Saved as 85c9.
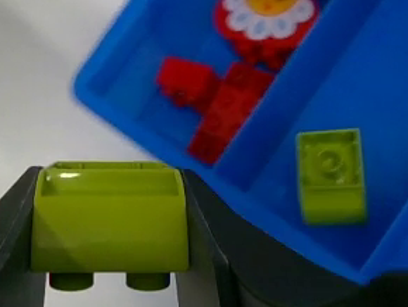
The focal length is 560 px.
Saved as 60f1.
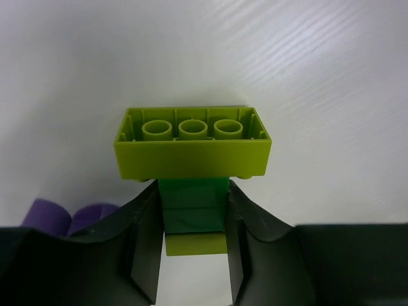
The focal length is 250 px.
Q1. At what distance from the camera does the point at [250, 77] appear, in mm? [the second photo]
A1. About 123 mm.

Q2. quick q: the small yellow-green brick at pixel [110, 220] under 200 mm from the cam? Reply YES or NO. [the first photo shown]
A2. YES.

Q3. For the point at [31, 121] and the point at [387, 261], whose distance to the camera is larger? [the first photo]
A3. The point at [31, 121].

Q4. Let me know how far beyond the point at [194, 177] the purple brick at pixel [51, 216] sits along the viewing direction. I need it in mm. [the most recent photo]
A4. About 25 mm.

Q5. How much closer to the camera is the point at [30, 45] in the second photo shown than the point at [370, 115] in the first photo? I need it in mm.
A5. 225 mm.

